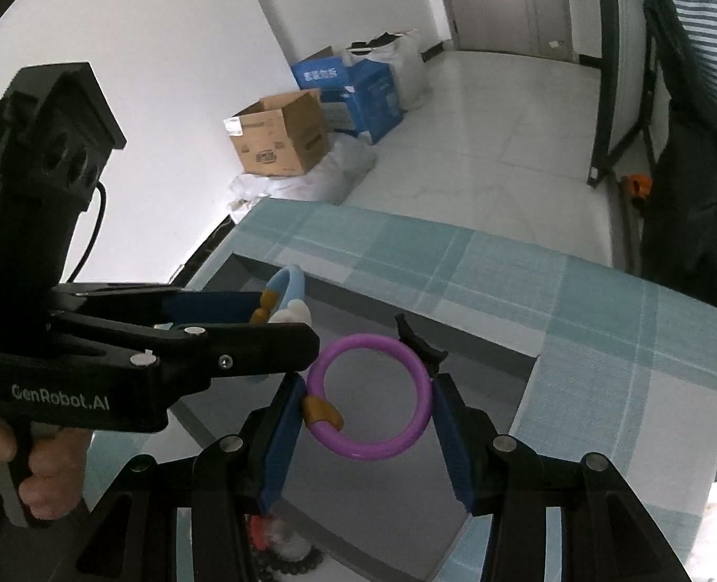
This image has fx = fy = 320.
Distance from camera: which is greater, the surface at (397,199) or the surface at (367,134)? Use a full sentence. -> Measured from the camera, the farther of the surface at (397,199) and the surface at (367,134) is the surface at (367,134).
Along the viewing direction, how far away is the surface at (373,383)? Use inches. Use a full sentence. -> From where the picture was taken, the surface at (373,383) is about 6.8in away.
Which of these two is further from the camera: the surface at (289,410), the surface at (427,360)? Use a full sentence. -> Of the surface at (289,410) and the surface at (427,360), the one with the larger depth is the surface at (427,360).
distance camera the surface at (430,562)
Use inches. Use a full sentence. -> From the lens, the surface at (430,562) is about 4.3in away.
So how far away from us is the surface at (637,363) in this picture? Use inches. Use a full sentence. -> The distance between the lens and the surface at (637,363) is 5.0in.
